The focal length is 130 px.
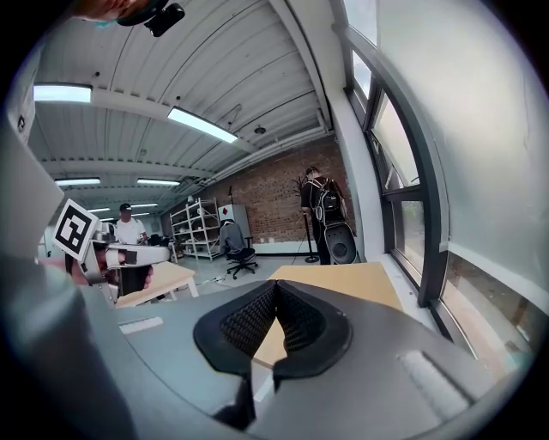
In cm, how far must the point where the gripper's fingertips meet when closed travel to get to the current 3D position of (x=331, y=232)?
133.8

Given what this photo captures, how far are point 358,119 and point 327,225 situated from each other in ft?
4.52

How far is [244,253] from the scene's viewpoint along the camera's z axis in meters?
2.57

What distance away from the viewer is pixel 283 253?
325.2 cm

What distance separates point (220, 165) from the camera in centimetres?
378.8

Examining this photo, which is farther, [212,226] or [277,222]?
[212,226]

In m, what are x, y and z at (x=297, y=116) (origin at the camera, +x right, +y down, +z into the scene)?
(0.416, -2.001, 2.175)

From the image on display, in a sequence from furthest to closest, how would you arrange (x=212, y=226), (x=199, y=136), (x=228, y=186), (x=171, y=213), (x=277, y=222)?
(x=171, y=213)
(x=212, y=226)
(x=228, y=186)
(x=277, y=222)
(x=199, y=136)

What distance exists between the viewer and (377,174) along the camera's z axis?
4.001 ft

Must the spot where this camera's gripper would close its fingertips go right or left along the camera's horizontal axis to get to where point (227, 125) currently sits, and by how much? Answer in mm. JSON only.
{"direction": "left", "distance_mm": 915}

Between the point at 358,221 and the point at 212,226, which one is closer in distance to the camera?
the point at 358,221

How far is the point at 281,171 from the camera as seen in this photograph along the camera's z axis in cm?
301.8

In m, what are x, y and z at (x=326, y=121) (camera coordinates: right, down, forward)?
(0.986, -1.883, 2.116)

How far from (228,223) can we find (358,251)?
267.2cm

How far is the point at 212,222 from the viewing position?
14.384 feet

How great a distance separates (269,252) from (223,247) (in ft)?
4.33

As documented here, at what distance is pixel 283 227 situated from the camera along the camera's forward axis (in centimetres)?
317.2

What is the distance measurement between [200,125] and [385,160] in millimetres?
2455

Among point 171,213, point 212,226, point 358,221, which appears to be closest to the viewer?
point 358,221

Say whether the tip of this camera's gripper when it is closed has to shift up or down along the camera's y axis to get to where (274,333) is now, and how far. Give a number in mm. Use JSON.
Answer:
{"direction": "down", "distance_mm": 314}

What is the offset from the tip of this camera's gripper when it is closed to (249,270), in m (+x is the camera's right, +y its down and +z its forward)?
(-0.583, 1.100, 2.569)

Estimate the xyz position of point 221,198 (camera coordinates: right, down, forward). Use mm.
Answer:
(-1790, -604, 4045)

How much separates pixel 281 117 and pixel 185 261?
521.7cm

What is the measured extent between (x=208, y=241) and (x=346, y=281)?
4255 mm

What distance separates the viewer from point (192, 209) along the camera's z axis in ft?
14.12

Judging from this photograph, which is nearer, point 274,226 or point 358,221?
point 358,221

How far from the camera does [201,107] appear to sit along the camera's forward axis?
1.47 m
